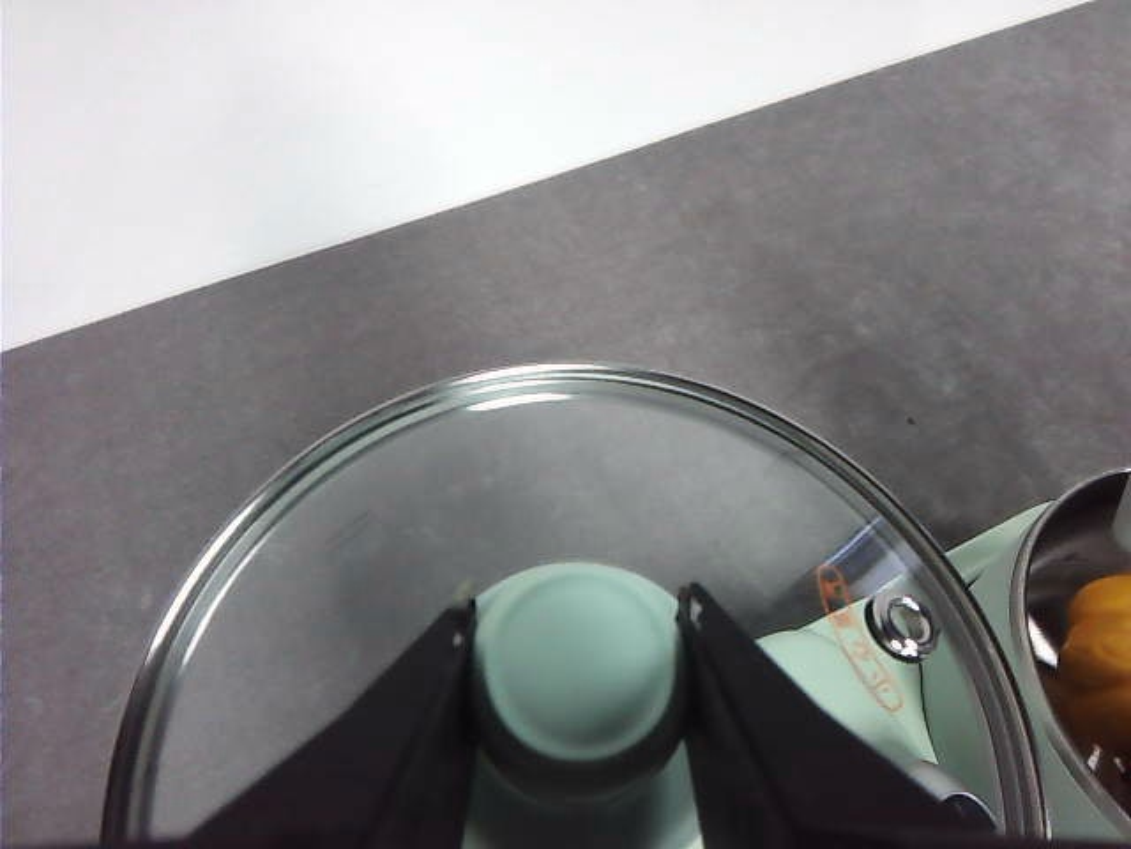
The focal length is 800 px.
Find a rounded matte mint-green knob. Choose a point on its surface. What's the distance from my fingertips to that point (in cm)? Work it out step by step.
Where the fingertips would meet: at (585, 618), depth ≈ 12.3 cm
Rounded matte mint-green knob: at (578, 694), depth ≈ 10.0 cm
Forward = object depth - fingertip depth = 10.0 - 12.3 = -2.3 cm
Right of the fingertips ≈ -0.1 cm
Down from the fingertips ≈ 0.4 cm
Total distance = sqrt(forward^2 + right^2 + down^2) = sqrt((-2.3)^2 + (-0.1)^2 + 0.4^2) = 2.3 cm
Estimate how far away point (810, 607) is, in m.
0.158
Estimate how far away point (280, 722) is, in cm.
14.4
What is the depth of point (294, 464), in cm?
15.8
